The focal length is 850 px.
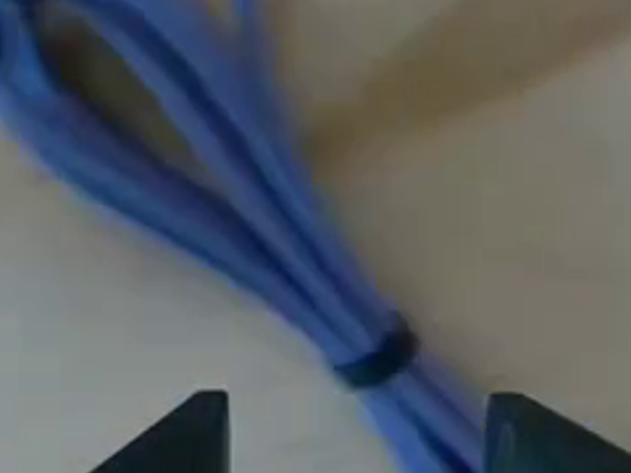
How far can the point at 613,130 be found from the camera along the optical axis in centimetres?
13.1

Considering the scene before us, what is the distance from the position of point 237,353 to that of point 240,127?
0.040 m

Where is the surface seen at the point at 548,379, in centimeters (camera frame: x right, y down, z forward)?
(3.9, 2.4, 14.5)

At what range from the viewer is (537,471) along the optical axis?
8.3 cm

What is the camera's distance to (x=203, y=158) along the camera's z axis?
0.122 meters

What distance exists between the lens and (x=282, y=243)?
0.408ft

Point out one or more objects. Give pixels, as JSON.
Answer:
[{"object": "bundled blue cable", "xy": [222, 151]}]

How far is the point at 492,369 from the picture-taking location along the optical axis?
0.471 feet

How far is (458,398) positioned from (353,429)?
0.061 feet

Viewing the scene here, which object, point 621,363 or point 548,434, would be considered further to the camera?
point 621,363

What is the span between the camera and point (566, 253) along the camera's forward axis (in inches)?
5.40

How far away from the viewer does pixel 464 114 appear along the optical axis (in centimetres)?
12.8

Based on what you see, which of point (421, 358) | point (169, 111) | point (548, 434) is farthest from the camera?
point (421, 358)

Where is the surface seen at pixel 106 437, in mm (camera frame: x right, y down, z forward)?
(-36, 35, 143)

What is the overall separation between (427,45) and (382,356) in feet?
0.153

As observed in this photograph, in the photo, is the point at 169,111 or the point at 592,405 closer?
the point at 169,111

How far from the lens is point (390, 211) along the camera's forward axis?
13.3 centimetres
